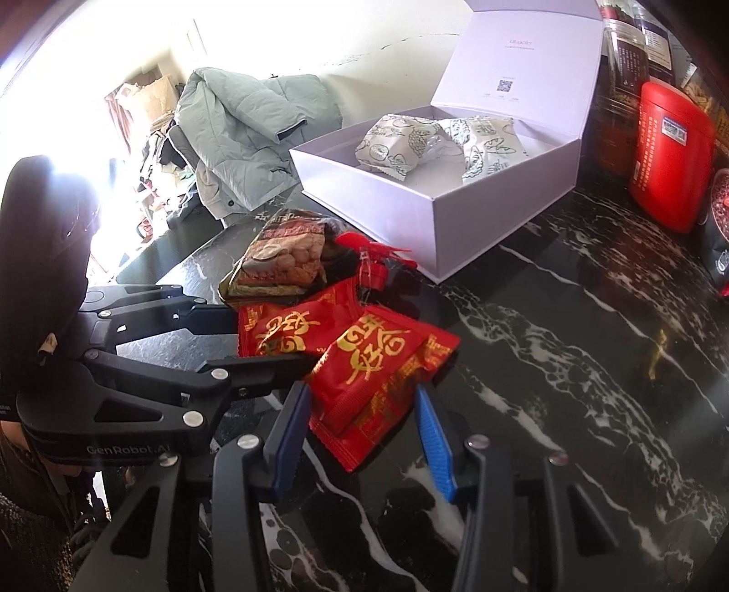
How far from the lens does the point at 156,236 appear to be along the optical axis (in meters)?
0.798

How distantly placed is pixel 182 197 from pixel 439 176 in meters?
2.101

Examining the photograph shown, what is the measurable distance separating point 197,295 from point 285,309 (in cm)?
14.2

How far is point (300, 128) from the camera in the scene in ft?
2.224

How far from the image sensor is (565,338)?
0.127 m

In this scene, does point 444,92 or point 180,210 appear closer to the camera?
point 444,92

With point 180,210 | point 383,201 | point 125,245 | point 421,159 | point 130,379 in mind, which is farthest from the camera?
point 125,245

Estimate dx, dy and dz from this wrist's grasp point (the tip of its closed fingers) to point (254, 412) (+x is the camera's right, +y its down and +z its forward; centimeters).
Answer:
(-6.2, 1.8, 1.5)

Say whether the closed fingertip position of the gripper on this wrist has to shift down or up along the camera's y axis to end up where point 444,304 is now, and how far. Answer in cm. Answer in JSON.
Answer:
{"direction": "up", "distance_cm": 4.3}

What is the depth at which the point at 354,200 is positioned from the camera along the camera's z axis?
206 mm

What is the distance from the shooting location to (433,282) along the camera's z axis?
0.573ft

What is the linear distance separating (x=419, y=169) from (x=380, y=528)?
31.9cm

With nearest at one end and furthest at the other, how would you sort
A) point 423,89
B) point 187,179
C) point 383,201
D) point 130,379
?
point 130,379 < point 383,201 < point 423,89 < point 187,179

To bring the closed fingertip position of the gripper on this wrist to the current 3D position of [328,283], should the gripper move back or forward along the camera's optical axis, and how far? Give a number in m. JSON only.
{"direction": "forward", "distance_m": 0.045}

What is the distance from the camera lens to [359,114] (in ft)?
2.325

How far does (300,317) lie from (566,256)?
0.187 m

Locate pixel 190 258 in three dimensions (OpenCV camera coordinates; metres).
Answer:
(-0.208, -0.069, 0.290)

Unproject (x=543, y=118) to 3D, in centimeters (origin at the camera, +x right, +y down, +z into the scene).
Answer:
(19.6, -21.2, 19.6)

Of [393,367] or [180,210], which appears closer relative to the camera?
[393,367]

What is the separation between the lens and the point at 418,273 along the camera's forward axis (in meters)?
0.182

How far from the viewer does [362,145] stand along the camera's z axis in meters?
0.271

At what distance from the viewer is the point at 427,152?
280 millimetres

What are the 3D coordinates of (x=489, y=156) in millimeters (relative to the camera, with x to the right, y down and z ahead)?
(111, -139, 199)

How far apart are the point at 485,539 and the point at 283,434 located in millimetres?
67

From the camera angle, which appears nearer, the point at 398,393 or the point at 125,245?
the point at 398,393

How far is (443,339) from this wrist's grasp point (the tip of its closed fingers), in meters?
0.048

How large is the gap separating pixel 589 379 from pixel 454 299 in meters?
0.094
